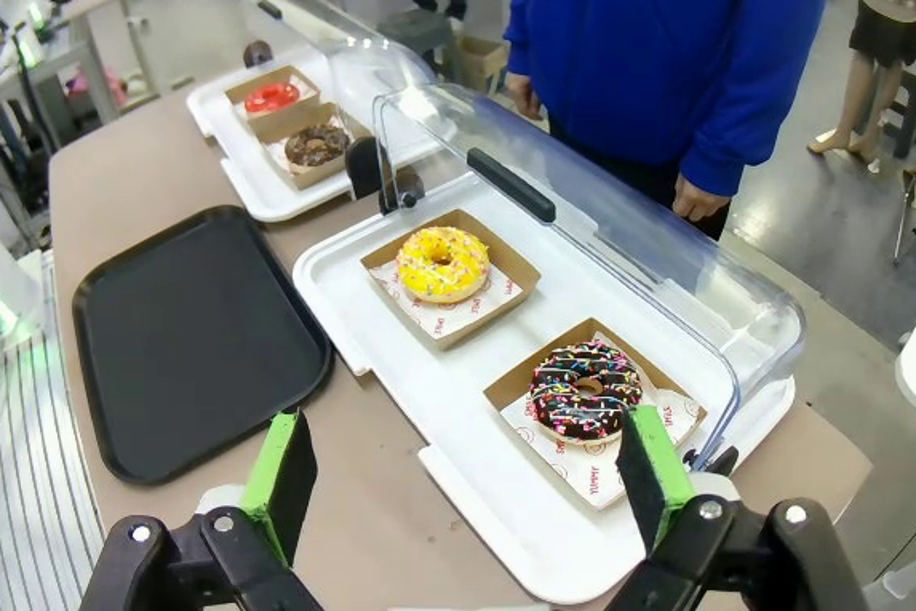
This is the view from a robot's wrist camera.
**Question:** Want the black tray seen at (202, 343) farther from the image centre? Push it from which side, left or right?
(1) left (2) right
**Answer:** (2) right

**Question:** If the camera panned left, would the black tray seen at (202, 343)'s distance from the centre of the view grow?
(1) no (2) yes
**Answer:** (1) no

